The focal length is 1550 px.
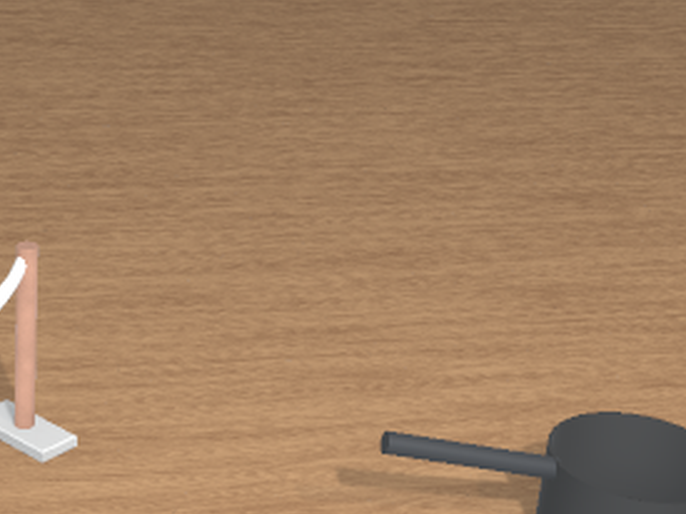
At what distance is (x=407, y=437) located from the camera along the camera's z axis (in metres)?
1.448

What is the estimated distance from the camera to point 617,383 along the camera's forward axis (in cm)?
187.2

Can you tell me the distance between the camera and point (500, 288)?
2090mm

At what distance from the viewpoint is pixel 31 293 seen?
1530mm
